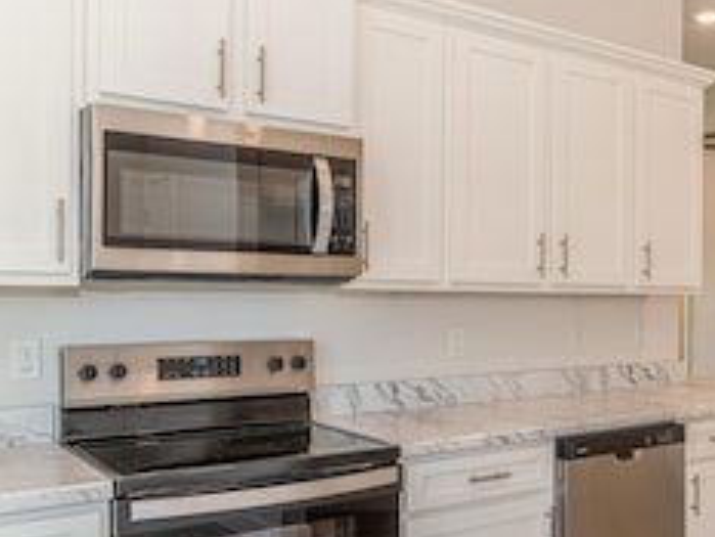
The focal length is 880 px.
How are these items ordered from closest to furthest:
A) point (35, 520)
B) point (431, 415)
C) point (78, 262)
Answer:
point (35, 520) → point (78, 262) → point (431, 415)

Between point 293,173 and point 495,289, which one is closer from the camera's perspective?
point 293,173

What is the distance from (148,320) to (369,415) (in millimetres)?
806

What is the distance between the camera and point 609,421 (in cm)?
288

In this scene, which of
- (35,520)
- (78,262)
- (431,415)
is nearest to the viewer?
(35,520)

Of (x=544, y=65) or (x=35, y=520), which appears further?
(x=544, y=65)

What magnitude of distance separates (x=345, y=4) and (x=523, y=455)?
151 centimetres

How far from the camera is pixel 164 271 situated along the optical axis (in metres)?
2.41

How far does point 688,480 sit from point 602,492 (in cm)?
50

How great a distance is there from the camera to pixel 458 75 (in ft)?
10.1

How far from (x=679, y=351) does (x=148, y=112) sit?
276 cm

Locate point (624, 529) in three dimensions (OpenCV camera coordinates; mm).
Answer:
(925, 900, 2896)

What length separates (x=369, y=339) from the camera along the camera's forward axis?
3163 millimetres

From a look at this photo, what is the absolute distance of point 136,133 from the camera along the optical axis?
2409 millimetres

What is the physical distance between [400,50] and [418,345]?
3.47ft

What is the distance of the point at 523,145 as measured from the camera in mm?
3214

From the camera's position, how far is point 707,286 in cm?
782

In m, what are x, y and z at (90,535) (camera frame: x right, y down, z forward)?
(-0.59, 0.61, 2.08)

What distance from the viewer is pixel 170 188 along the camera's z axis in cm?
246

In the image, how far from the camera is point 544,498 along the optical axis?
2.77 metres

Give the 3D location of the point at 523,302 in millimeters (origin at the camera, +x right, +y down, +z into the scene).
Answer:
(694, 142, 3544)

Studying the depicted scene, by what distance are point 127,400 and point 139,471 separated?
1.77 ft

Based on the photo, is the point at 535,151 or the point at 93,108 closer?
the point at 93,108
